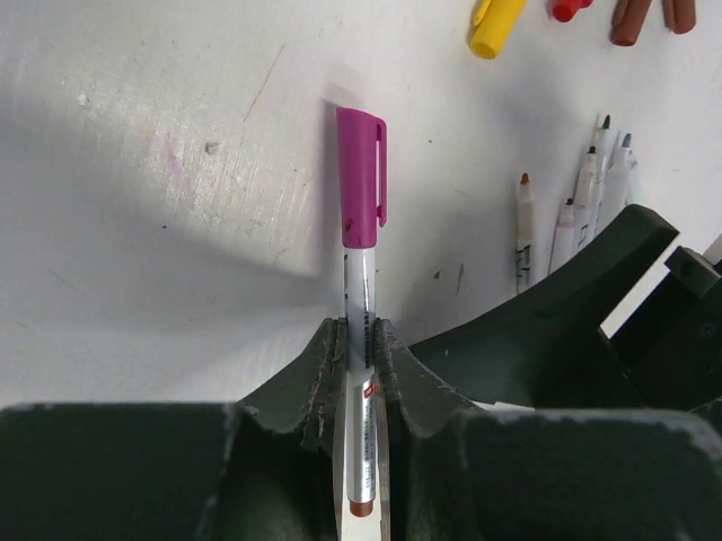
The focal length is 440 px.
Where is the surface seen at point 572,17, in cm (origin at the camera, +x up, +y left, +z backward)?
(10.4, -8.5, -17.6)

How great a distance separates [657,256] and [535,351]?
56 millimetres

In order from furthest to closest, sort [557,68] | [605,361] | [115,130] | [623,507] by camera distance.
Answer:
[557,68], [605,361], [115,130], [623,507]

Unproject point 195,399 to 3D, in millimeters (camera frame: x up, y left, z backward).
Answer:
(-39, 53, -139)

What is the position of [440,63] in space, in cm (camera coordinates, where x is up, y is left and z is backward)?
(7.4, -2.8, -15.5)

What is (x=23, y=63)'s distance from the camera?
8.9 cm

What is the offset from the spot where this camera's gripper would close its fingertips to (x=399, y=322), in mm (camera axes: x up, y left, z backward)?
(-2, -16, -38)

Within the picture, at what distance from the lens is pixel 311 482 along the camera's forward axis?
6.3 centimetres

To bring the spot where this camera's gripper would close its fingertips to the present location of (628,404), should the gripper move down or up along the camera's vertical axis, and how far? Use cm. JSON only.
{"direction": "down", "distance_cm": 2.9}

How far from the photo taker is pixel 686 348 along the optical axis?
0.472ft

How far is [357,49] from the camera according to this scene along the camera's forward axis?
0.13m

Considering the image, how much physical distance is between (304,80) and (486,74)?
0.08m

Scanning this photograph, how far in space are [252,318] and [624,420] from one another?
4.83 inches

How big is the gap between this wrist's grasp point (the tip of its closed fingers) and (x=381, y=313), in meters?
0.03

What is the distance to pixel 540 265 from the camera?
0.796ft

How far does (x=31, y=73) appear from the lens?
9.1 centimetres

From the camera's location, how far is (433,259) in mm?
187

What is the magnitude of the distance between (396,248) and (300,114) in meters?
0.06

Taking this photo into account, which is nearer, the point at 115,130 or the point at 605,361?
the point at 115,130

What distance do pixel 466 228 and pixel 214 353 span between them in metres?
0.12

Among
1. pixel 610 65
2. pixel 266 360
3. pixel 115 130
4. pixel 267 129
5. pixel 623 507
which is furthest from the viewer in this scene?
pixel 610 65

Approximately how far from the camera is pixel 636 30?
0.680ft

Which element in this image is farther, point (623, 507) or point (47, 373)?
point (47, 373)

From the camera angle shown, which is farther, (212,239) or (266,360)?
(266,360)

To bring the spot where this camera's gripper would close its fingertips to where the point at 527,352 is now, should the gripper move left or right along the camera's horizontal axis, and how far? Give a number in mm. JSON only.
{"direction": "right", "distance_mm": 67}

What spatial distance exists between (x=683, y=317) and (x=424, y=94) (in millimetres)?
117

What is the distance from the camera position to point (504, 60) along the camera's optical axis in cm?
17.3
